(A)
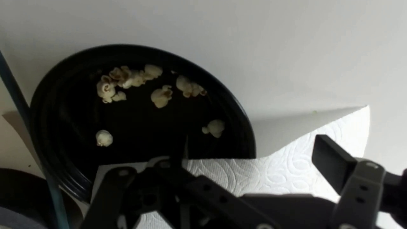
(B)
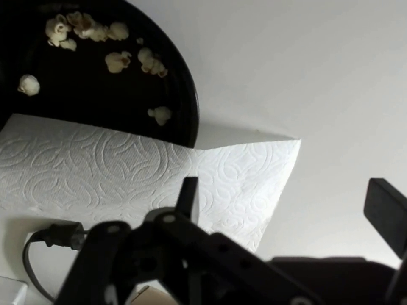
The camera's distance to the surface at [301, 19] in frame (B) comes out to 9.7 inches.
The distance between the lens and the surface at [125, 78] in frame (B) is 10.8 inches.
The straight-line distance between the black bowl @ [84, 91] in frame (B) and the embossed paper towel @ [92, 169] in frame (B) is 2.9 inches.
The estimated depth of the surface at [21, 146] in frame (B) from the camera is 10.2 inches.
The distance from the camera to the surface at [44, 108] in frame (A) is 6.8 inches.
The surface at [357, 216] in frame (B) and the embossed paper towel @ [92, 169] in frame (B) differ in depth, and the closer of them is the embossed paper towel @ [92, 169] in frame (B).
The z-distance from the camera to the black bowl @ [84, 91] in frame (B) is 11.1 inches.
